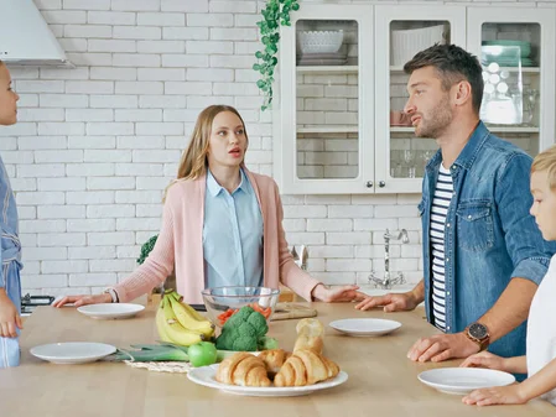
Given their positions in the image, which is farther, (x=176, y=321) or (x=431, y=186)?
(x=431, y=186)

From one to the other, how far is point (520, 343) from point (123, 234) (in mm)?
2626

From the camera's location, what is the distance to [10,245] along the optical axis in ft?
8.21

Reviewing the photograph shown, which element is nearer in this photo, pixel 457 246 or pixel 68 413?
pixel 68 413

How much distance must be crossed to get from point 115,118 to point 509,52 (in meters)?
2.07

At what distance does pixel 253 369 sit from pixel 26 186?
10.4 ft

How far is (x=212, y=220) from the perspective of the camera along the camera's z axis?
10.5ft

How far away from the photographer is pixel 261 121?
15.6ft

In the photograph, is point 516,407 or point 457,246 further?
point 457,246

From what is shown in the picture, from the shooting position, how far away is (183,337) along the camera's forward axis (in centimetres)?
214

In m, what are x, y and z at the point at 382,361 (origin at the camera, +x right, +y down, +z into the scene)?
(0.24, 0.35, 2.06)

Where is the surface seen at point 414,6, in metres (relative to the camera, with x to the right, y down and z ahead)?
(0.69, -1.02, 4.54)

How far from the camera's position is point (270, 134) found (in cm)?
478

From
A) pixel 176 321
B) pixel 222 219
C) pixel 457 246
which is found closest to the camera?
pixel 176 321

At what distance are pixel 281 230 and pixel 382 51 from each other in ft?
5.15

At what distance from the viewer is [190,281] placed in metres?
3.13

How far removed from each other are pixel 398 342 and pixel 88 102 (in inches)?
112

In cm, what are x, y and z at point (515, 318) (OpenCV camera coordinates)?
(61, 29, 231)

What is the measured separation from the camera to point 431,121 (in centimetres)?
278

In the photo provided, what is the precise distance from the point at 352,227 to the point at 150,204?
1088 mm

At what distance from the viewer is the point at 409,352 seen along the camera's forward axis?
2.10m

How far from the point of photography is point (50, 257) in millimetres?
4663

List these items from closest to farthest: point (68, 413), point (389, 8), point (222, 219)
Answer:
point (68, 413) < point (222, 219) < point (389, 8)
